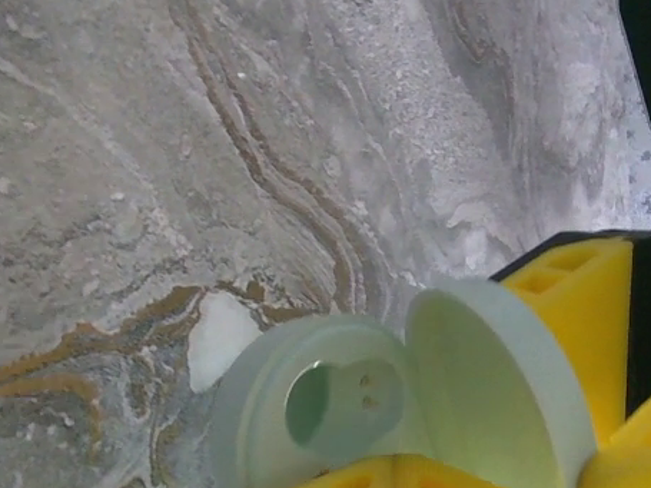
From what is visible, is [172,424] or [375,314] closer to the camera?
[172,424]

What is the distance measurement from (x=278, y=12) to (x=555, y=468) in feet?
0.355

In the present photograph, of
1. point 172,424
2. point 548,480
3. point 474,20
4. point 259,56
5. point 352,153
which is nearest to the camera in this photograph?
point 548,480

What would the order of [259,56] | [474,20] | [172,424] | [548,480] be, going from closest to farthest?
1. [548,480]
2. [172,424]
3. [259,56]
4. [474,20]

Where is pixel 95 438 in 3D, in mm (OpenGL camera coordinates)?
(-36, -30, -89)

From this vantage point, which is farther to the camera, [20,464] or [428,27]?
[428,27]

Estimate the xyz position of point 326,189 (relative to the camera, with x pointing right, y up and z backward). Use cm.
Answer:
(0.1, 1.3, -14.1)

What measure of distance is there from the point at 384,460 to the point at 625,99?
612 millimetres

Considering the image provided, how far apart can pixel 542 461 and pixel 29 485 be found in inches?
2.87

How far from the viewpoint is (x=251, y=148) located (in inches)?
4.74

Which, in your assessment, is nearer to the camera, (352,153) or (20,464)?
(20,464)

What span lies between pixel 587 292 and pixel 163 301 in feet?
0.290

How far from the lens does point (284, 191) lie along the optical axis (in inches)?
5.03

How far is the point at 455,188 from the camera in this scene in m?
0.204

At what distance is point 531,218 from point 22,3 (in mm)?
247

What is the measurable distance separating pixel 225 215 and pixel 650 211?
0.642 meters

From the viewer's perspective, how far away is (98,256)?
3.61 inches

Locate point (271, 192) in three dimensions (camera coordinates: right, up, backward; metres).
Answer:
(-0.012, 0.011, -0.125)

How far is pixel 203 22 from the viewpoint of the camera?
0.112m

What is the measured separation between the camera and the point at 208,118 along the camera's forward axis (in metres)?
0.111

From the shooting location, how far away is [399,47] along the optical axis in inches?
6.85

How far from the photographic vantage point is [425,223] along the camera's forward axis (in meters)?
0.184

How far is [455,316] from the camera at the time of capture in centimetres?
8.9
